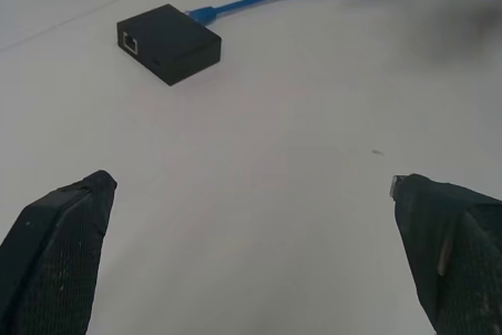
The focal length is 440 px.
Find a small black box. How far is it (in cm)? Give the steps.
Pixel: (163, 38)
Edges: (132, 18), (205, 68)
Size in the image = √((205 − 132)² + (68 − 18)²) = 88 px
True size ≈ 5.8 cm
Depth = focal length × true size / size in the image = 440 × 5.8 / 88 = 29.0 cm
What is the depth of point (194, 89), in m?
0.27
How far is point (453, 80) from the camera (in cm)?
29.8
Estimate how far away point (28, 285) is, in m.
0.06
